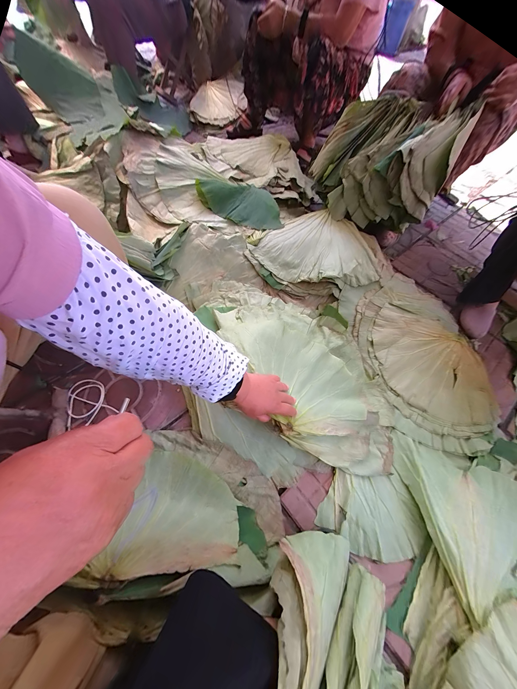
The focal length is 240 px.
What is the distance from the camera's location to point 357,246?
2.841 feet

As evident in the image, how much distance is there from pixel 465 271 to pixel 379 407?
2.721 ft

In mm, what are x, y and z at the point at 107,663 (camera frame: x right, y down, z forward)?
(-213, 450, 333)

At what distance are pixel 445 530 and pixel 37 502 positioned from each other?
0.73 m

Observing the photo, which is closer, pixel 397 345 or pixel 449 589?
pixel 449 589

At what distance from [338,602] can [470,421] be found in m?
0.59

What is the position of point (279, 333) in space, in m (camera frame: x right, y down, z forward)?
(0.059, -0.032, 0.676)

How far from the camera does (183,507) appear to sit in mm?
515

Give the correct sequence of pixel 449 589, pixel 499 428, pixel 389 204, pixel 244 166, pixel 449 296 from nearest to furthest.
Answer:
pixel 449 589
pixel 499 428
pixel 389 204
pixel 449 296
pixel 244 166

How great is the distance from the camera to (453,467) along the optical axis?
624 millimetres

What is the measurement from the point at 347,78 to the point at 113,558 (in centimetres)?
203.7

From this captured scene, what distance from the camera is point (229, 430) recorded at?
1.903ft

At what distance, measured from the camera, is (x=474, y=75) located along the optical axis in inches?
39.97

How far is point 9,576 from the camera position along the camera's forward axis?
4.95 inches

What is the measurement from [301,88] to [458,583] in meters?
1.74

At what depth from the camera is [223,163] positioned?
1153mm

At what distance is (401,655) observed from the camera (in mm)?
457

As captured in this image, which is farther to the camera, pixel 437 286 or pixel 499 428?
pixel 437 286

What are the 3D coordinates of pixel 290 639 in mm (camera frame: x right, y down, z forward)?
(43, 392, 313)

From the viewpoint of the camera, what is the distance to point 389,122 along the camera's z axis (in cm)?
85.1

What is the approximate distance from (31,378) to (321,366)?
2.711 feet

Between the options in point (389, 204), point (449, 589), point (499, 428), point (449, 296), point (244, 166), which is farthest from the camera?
point (244, 166)

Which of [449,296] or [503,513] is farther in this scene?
[449,296]
